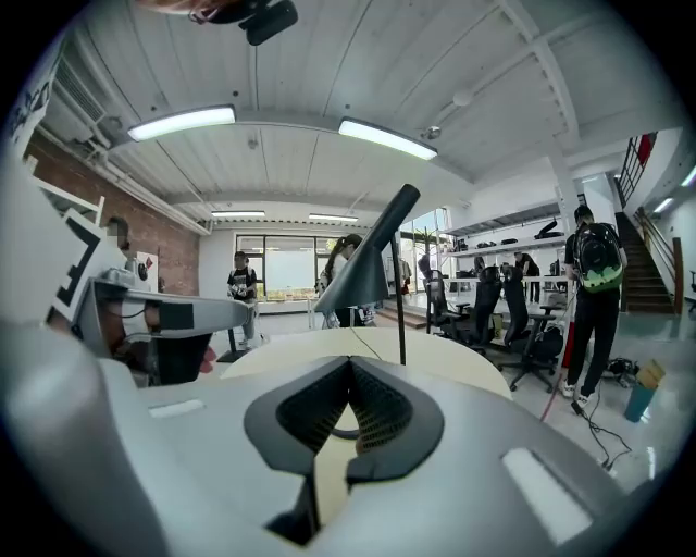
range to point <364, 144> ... 1.59 m
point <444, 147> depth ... 1.50 m
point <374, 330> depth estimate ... 0.86 m
